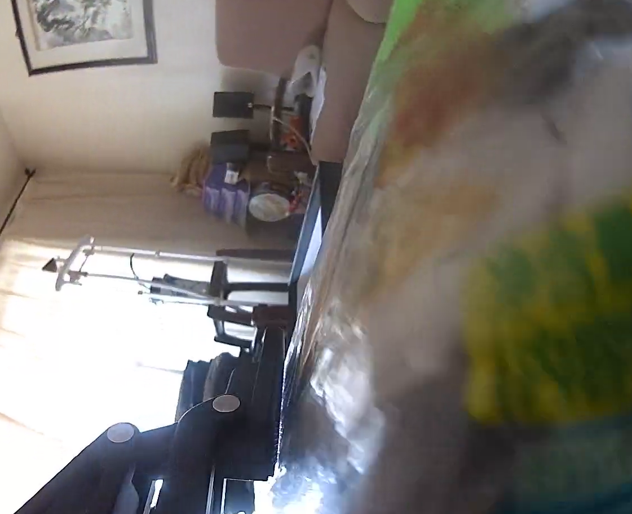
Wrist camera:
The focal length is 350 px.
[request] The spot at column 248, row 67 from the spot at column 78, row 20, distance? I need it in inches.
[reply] About 41.7in.
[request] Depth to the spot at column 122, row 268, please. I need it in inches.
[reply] About 63.7in.
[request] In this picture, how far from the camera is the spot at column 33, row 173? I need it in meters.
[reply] About 2.085m.
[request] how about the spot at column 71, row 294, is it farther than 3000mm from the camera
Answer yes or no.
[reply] No.
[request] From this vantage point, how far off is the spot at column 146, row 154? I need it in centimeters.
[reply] About 205.7cm.
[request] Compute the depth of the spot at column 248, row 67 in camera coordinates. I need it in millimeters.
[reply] About 1467mm.
